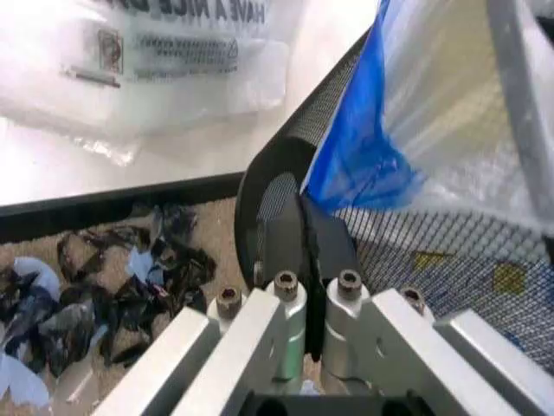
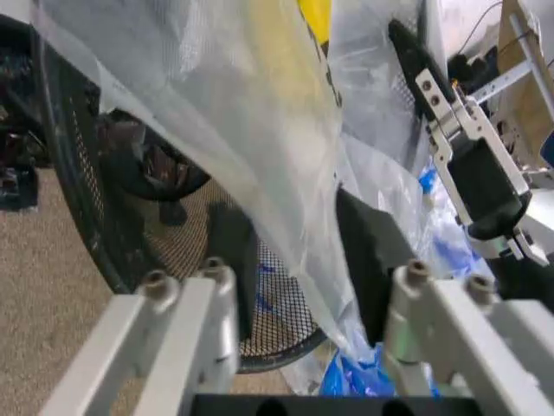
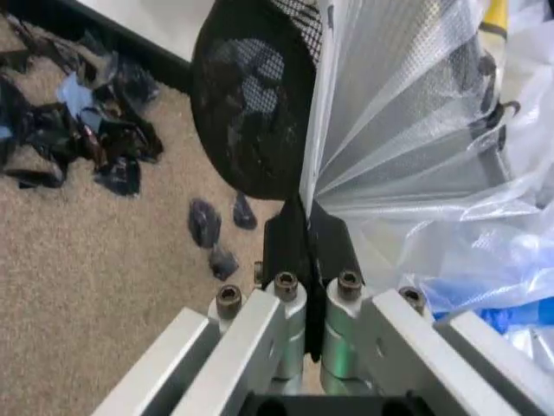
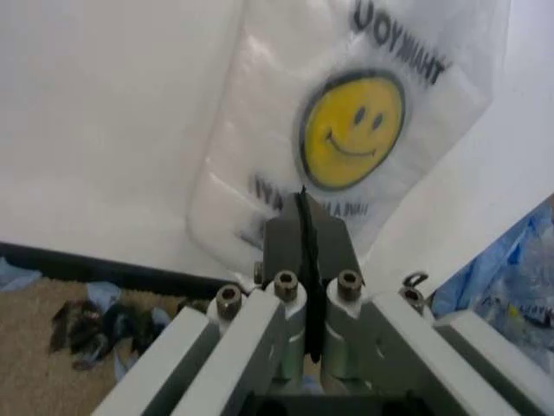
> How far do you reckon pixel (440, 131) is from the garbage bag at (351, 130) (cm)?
15.7
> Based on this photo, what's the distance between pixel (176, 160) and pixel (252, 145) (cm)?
11.8
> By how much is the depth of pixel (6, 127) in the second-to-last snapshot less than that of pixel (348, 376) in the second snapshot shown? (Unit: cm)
20.3
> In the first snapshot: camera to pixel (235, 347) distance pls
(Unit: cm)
6.7
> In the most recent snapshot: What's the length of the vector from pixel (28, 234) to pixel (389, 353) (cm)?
49.1
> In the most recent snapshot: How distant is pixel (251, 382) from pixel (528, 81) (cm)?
50.1
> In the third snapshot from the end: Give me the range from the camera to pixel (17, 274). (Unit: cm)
32.0
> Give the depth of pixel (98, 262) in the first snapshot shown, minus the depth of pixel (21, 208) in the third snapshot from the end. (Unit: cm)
5.9
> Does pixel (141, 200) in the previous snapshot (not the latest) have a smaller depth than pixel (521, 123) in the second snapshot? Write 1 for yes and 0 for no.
1
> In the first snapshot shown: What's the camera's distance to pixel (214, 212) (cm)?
53.8
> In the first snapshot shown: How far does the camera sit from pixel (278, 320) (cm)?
7.9
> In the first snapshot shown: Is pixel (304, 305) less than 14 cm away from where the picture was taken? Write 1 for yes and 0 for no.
1
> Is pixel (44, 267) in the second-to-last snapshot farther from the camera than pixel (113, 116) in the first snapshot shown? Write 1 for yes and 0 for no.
1
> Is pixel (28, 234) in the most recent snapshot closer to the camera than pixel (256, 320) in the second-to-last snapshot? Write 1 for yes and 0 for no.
0
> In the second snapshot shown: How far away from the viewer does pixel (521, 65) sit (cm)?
134.2
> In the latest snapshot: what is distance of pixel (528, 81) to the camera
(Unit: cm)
38.3
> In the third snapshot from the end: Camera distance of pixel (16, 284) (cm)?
31.8
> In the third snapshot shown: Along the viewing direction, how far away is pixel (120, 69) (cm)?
40.9
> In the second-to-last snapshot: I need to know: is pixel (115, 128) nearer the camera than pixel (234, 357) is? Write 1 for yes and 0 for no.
0
